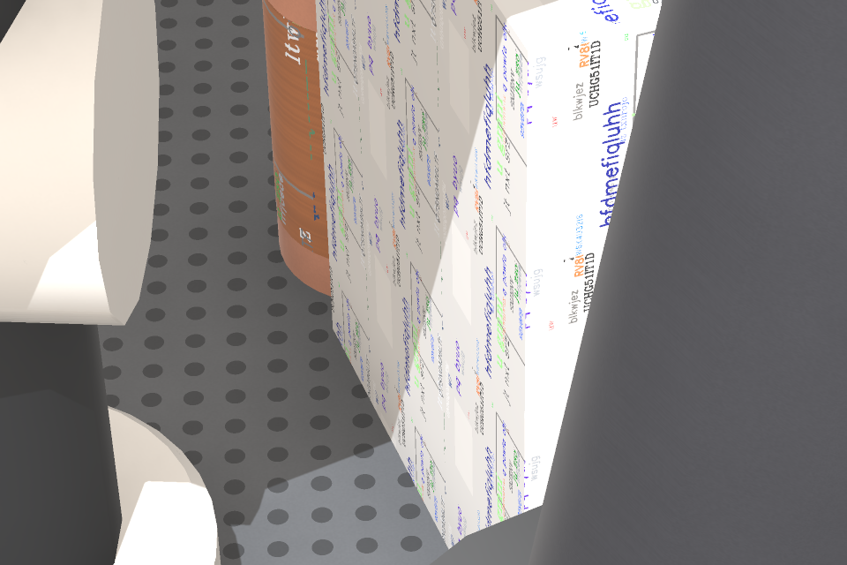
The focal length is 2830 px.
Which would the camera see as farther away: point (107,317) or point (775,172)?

point (107,317)

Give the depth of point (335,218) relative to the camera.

around 79.4 centimeters

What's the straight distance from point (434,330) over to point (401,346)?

around 3.9 centimeters

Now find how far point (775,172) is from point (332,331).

around 46.2 centimeters

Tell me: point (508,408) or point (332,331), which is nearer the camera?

point (508,408)

